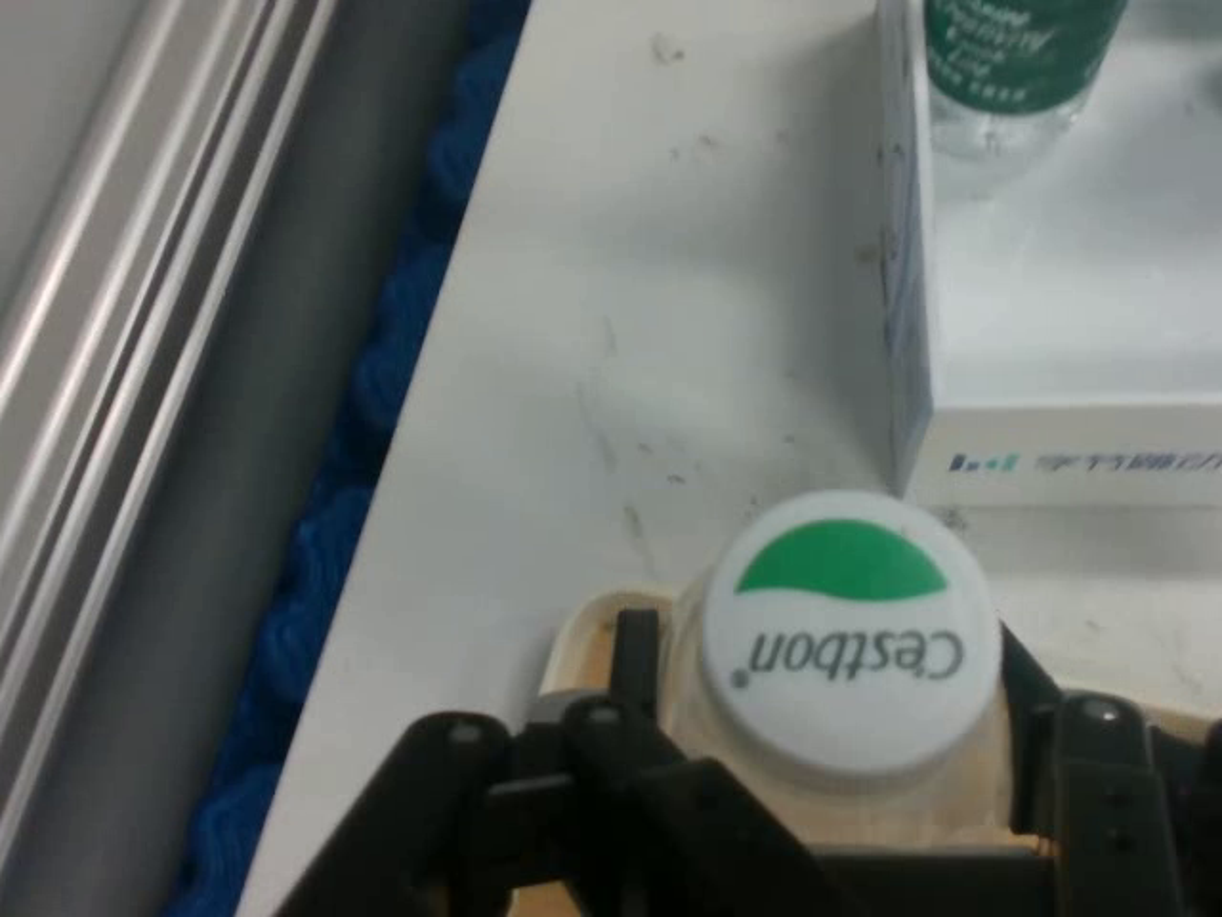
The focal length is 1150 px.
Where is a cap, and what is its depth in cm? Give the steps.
Pixel: (850, 631)
Opposite edges: (701, 635), (999, 635)
Span in pixels = 999 − 701 = 298 px
True span ≈ 3.7 cm
Depth = focal length × true span / span in pixels = 1150 × 3.7 / 298 = 14.3 cm
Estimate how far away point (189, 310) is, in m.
0.514
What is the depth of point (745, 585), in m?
0.154
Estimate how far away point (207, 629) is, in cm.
56.5
